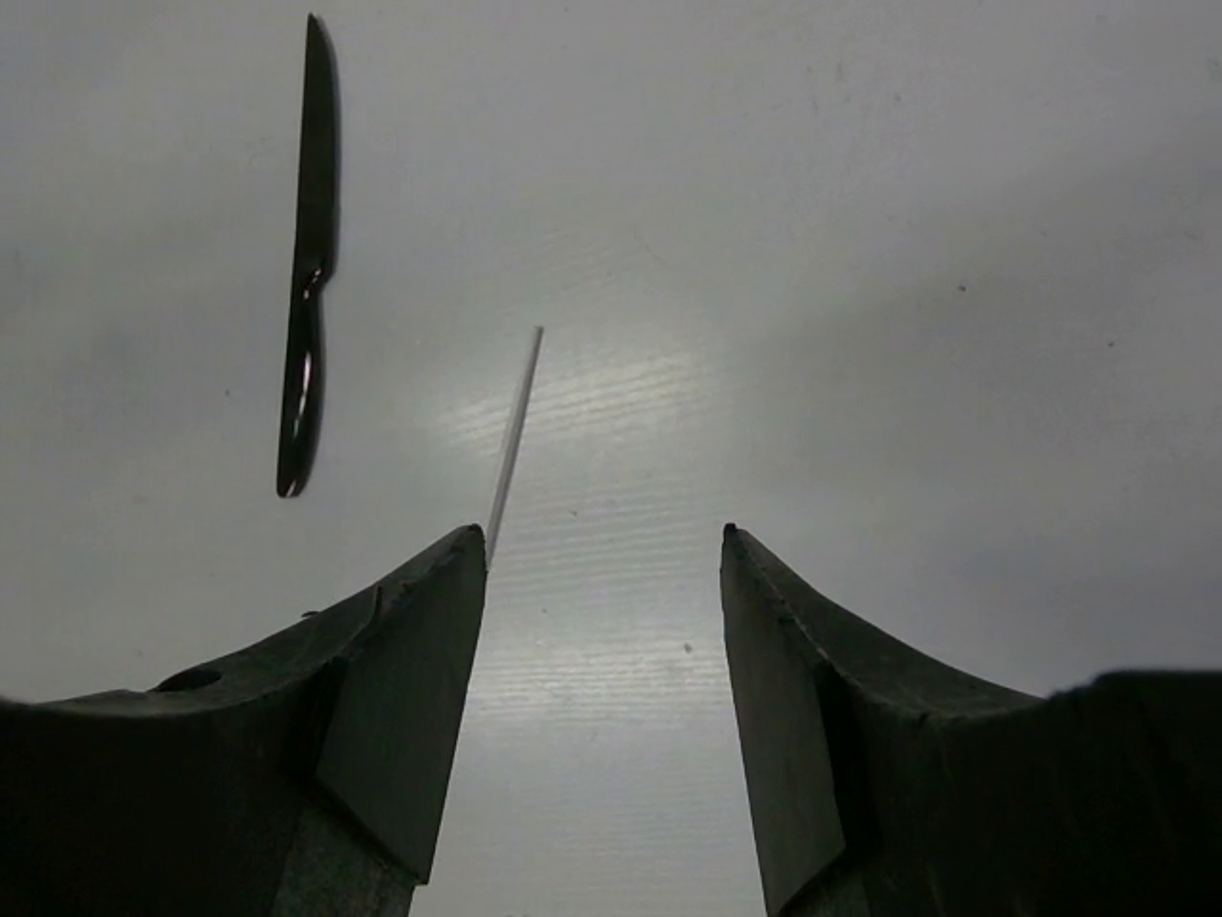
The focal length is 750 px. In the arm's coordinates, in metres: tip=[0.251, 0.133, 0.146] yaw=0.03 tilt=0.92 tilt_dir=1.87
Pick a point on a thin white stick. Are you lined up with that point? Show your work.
Thin white stick: at (516, 428)
Where the gripper would land if it went straight down: (738, 503)
Offset right in the image ≈ -0.090 m
Offset up in the image ≈ 0.029 m
Image right, in the arm's axes = (cos(yaw), sin(yaw)) = (cos(0.03), sin(0.03)) = (1.000, 0.030)
Image up, in the arm's axes = (-sin(yaw), cos(yaw)) = (-0.030, 1.000)
Move = offset right * image right + offset up * image up = -0.090 * (1.000, 0.030) + 0.029 * (-0.030, 1.000) = (-0.091, 0.026) m
New position = tip + move = (0.251, 0.133) + (-0.091, 0.026) = (0.160, 0.159) m
Distance to move = sqrt((-0.091)^2 + 0.026^2) = 0.095 m
Lined up (within 0.02 m)? 0.095 >= 0.02, so no
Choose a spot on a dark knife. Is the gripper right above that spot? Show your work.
Dark knife: at (319, 119)
Where the gripper would land if it went straight down: (738, 503)
Offset right in the image ≈ -0.184 m
Offset up in the image ≈ 0.167 m
Image right, in the arm's axes = (cos(yaw), sin(yaw)) = (cos(0.03), sin(0.03)) = (1.000, 0.030)
Image up, in the arm's axes = (-sin(yaw), cos(yaw)) = (-0.030, 1.000)
Move = offset right * image right + offset up * image up = -0.184 * (1.000, 0.030) + 0.167 * (-0.030, 1.000) = (-0.189, 0.161) m
New position = tip + move = (0.251, 0.133) + (-0.189, 0.161) = (0.062, 0.294) m
Distance to move = sqrt((-0.189)^2 + 0.161^2) = 0.248 m
Lined up (within 0.02 m)? 0.248 >= 0.02, so no
